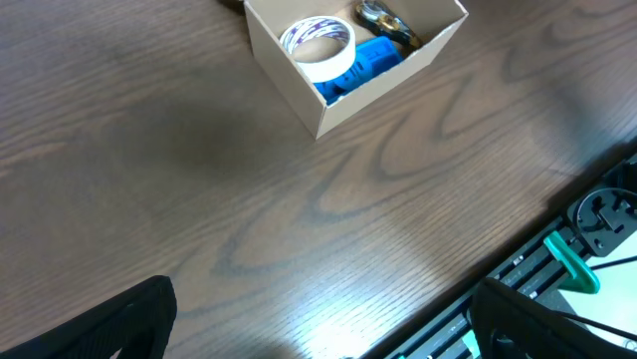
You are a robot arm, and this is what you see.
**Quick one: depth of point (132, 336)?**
about 7.6 centimeters

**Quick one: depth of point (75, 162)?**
about 36.1 centimeters

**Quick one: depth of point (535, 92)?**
about 44.1 centimeters

